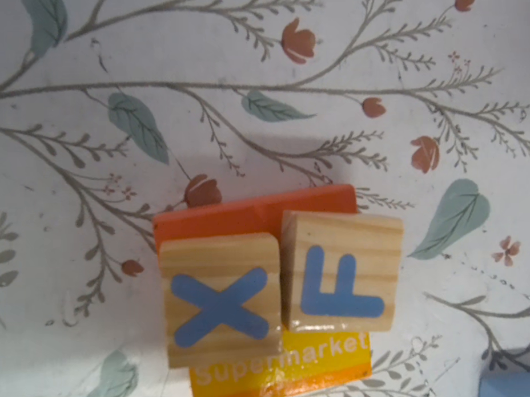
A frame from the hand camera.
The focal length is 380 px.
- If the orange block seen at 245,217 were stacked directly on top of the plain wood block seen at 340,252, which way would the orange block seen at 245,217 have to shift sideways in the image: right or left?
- right
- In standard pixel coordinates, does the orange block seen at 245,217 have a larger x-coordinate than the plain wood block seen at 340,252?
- no
